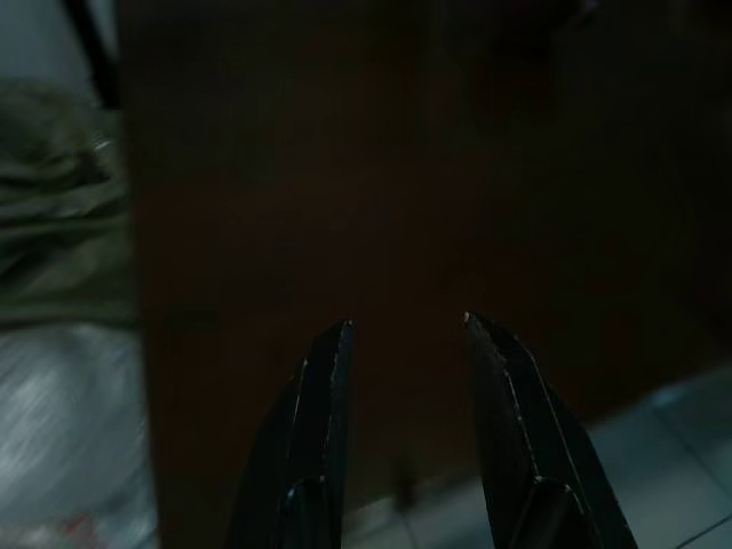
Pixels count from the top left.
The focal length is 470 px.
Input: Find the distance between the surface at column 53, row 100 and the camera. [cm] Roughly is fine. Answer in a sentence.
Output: The surface at column 53, row 100 lies at roughly 81cm from the camera.
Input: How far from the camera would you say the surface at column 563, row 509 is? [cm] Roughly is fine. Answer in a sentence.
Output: The range from the camera to the surface at column 563, row 509 is 7cm.
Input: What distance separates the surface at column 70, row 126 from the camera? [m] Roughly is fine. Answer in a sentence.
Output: Measured from the camera, the surface at column 70, row 126 is 0.77m away.
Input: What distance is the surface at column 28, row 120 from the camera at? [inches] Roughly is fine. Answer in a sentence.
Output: From the viewpoint of this photo, the surface at column 28, row 120 is 30in away.
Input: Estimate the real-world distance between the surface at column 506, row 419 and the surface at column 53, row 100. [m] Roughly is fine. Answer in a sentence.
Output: The Euclidean distance from the surface at column 506, row 419 to the surface at column 53, row 100 measures 0.98m.
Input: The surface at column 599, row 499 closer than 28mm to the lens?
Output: no
